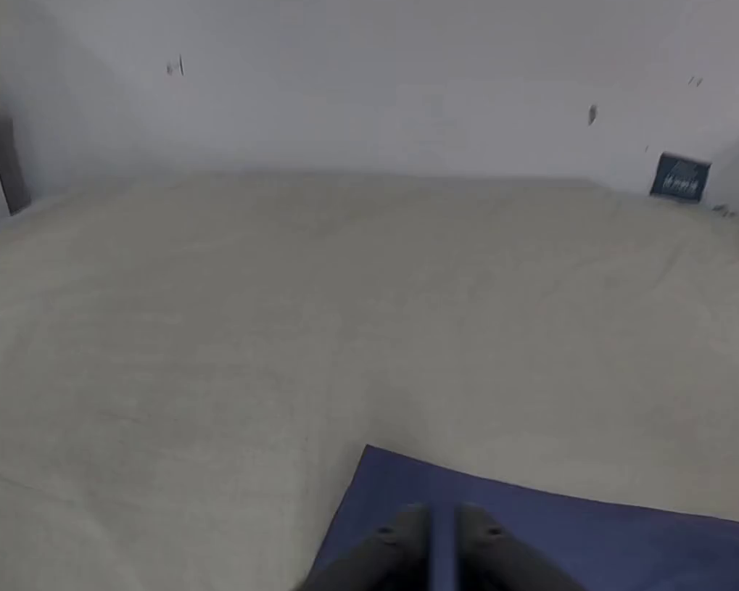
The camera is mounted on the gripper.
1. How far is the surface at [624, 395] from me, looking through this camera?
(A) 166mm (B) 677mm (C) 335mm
(C)
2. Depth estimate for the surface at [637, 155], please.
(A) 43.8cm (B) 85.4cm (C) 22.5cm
(B)
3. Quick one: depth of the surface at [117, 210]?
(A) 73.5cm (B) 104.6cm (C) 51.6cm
(A)
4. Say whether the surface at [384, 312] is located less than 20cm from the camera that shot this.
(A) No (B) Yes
(A)
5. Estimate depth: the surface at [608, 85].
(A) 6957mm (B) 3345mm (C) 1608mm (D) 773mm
(D)
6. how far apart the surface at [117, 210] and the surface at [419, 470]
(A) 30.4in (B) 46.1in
(A)
